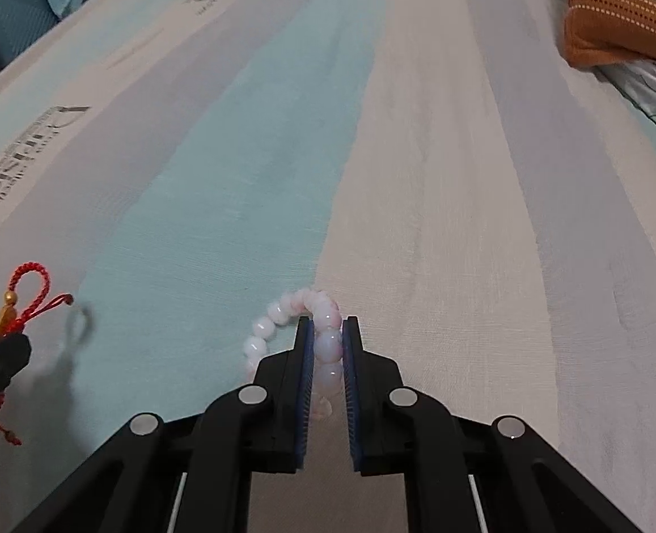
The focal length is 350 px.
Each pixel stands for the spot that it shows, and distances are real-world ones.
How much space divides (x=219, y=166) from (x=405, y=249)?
155mm

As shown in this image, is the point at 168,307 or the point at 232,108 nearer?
the point at 168,307

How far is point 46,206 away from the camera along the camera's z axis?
0.761 ft

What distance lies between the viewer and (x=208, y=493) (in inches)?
1.88

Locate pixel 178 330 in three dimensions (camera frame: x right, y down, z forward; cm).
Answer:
(-8.3, 3.7, 18.1)

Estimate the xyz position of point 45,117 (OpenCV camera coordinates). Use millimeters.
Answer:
(-382, -191, 322)

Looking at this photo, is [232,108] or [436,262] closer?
[436,262]

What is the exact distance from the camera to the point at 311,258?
0.210m

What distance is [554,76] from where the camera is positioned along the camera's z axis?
39.8 cm

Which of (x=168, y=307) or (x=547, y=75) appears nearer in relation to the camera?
(x=168, y=307)

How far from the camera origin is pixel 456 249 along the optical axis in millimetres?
217

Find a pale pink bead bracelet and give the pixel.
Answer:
[288,313]

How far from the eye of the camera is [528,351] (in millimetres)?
175

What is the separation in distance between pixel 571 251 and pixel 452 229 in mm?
101

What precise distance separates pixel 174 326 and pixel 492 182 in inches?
9.98

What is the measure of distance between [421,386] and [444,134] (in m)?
0.226

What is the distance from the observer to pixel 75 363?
0.534 feet

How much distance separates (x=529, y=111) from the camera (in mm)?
328
